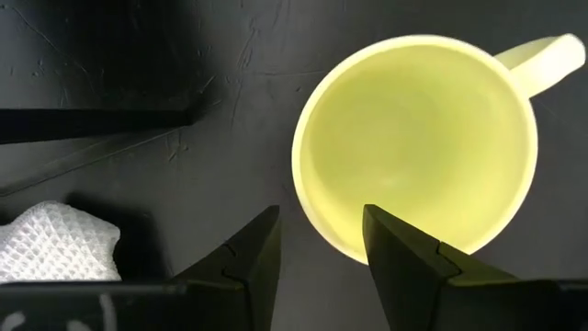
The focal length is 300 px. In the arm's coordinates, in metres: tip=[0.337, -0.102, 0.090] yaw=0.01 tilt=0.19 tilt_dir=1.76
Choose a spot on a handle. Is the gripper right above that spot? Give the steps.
Handle: at (544, 60)
Going straight down, the gripper lands at: (316, 174)
Offset right in the image ≈ 0.077 m
Offset up in the image ≈ 0.057 m
Image right, in the arm's axes = (cos(yaw), sin(yaw)) = (cos(0.01), sin(0.01)) = (1.000, 0.010)
Image up, in the arm's axes = (-sin(yaw), cos(yaw)) = (-0.010, 1.000)
Move = offset right * image right + offset up * image up = 0.077 * (1.000, 0.010) + 0.057 * (-0.010, 1.000) = (0.076, 0.058) m
Target = tip + move = (0.337, -0.102) + (0.076, 0.058) = (0.413, -0.044) m
Length of the move = sqrt(0.076^2 + 0.058^2) = 0.096 m
Lined up (within 0.02 m)? 0.096 >= 0.02, so no
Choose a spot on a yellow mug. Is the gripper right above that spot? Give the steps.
Yellow mug: at (415, 136)
Going straight down, the gripper lands at: (316, 174)
Offset right in the image ≈ 0.055 m
Offset up in the image ≈ 0.027 m
Image right, in the arm's axes = (cos(yaw), sin(yaw)) = (cos(0.01), sin(0.01)) = (1.000, 0.010)
Image up, in the arm's axes = (-sin(yaw), cos(yaw)) = (-0.010, 1.000)
Move = offset right * image right + offset up * image up = 0.055 * (1.000, 0.010) + 0.027 * (-0.010, 1.000) = (0.055, 0.028) m
Target = tip + move = (0.337, -0.102) + (0.055, 0.028) = (0.392, -0.074) m
Length of the move = sqrt(0.055^2 + 0.028^2) = 0.062 m
Lined up (within 0.02 m)? 0.062 >= 0.02, so no
